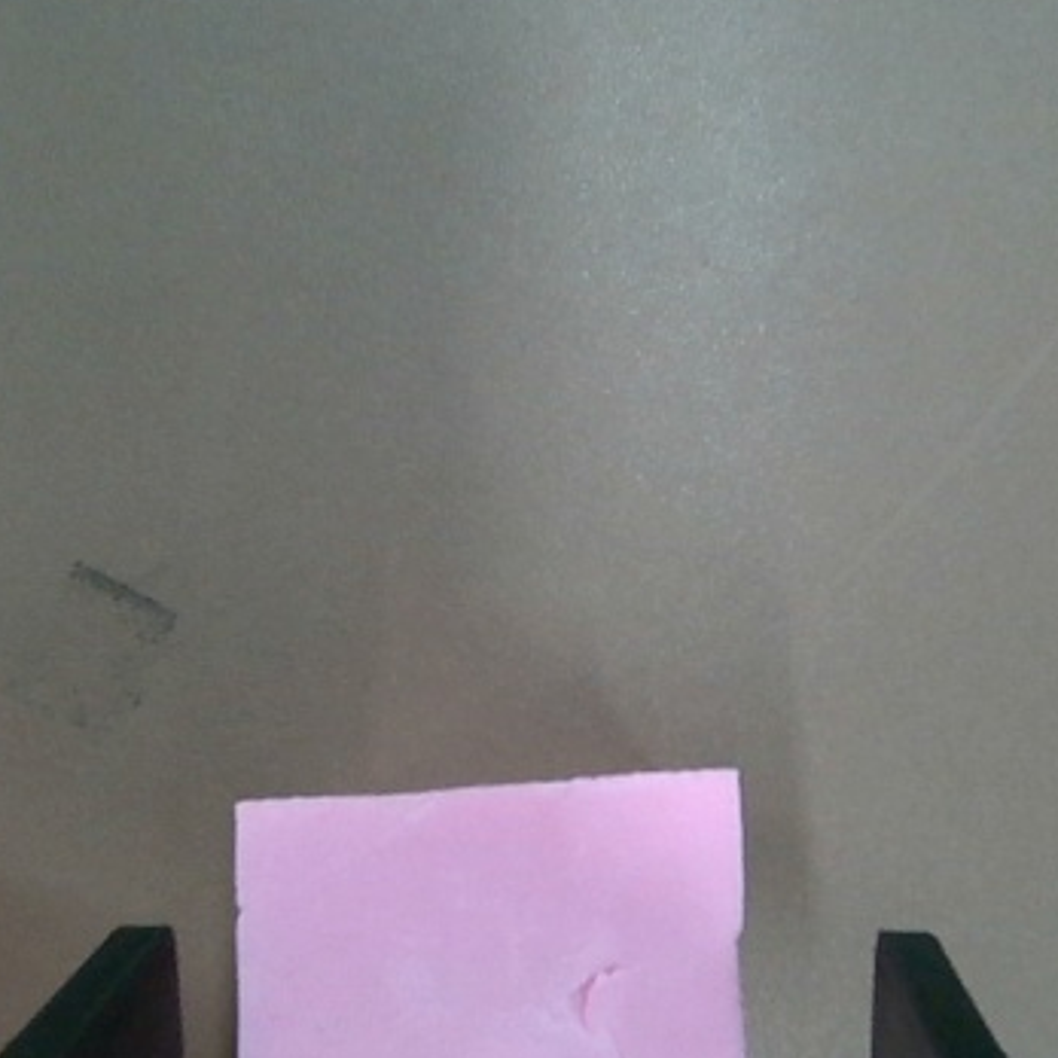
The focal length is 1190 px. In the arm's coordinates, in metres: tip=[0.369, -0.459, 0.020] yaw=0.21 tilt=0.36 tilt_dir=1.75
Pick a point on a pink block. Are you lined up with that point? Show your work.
Pink block: at (492, 1056)
Spot straight below the gripper: (527, 999)
Error right in the image: about -0.003 m
Error up in the image: about -0.005 m
Image right, in the arm's axes = (cos(yaw), sin(yaw)) = (cos(0.21), sin(0.21)) = (0.978, 0.208)
Image up, in the arm's axes = (-sin(yaw), cos(yaw)) = (-0.208, 0.978)
Move = error right * image right + error up * image up = -0.003 * (0.978, 0.208) + (-0.005) * (-0.208, 0.978) = (-0.002, -0.006) m
New position = tip + move = (0.369, -0.459) + (-0.002, -0.006) = (0.367, -0.465) m
Distance to move = sqrt((-0.002)^2 + (-0.006)^2) = 0.006 m
Lined up (within 0.02 m)? 0.006 < 0.02, so yes
